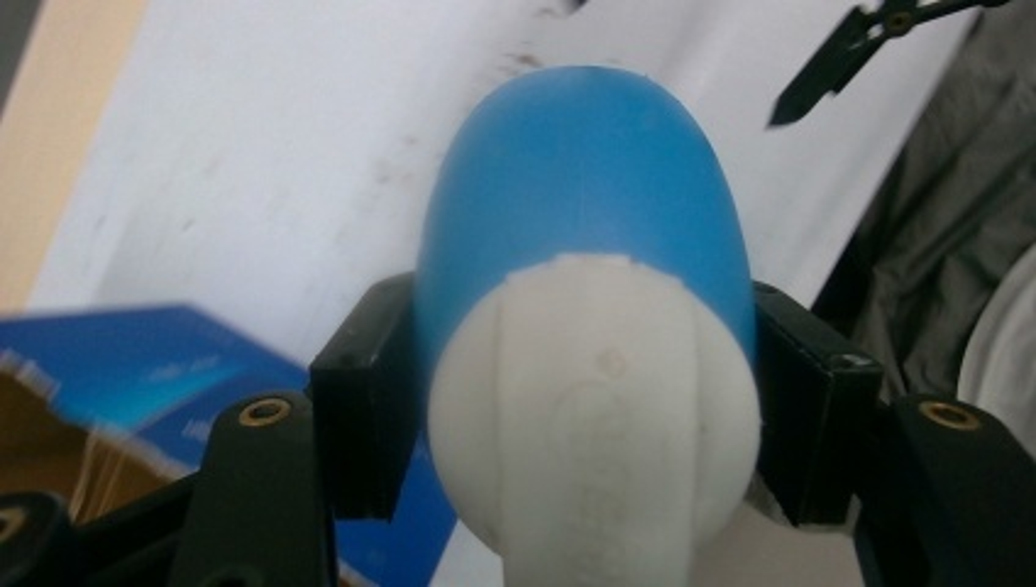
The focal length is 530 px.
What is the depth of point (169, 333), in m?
0.33
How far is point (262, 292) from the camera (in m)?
0.38
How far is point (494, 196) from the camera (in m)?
0.08
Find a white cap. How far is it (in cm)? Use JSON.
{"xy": [594, 407], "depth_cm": 5.6}
